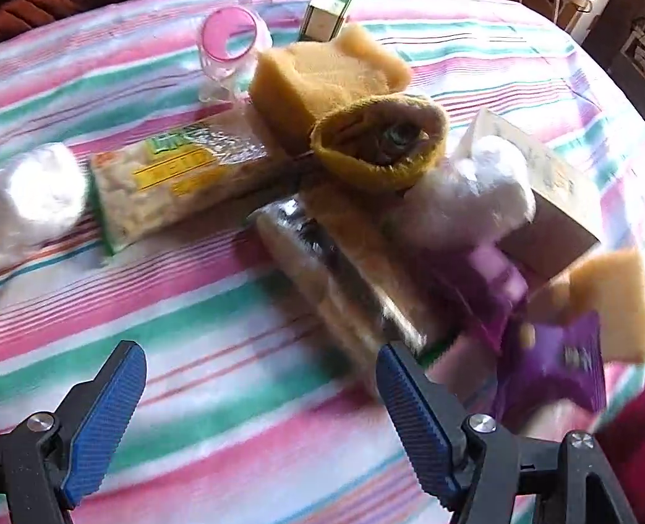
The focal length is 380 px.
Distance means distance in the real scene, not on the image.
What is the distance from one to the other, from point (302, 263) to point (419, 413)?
92 mm

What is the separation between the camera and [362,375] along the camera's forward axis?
162 mm

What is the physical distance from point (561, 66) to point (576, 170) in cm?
33.1

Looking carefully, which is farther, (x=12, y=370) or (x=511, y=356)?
(x=511, y=356)

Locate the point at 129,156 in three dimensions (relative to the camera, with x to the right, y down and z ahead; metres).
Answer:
(-0.092, -0.051, 0.162)

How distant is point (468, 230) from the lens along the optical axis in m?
0.162

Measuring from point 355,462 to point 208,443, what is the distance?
6.3 cm

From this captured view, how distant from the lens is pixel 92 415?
0.236 ft

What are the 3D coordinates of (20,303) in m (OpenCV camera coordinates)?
(-0.139, 0.022, 0.136)

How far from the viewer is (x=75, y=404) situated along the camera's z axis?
0.073 meters

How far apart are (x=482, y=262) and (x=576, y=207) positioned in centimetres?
7.9

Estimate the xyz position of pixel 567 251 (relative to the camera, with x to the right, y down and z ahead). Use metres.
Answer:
(0.148, -0.004, 0.194)

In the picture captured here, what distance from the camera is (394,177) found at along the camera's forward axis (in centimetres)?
16.5

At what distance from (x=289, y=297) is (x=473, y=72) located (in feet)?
0.927

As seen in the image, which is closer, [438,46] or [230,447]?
[230,447]

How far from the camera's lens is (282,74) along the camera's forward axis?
6.80 inches

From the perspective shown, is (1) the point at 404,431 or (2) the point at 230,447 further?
(2) the point at 230,447

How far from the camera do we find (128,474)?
0.399 ft

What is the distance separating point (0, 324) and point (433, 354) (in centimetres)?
20.3

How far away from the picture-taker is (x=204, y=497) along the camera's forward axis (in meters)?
0.126

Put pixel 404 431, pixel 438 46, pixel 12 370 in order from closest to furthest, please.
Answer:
pixel 404 431
pixel 12 370
pixel 438 46

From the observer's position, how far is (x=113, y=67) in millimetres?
212

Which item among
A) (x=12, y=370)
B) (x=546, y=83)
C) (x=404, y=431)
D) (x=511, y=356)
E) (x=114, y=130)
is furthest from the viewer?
(x=546, y=83)
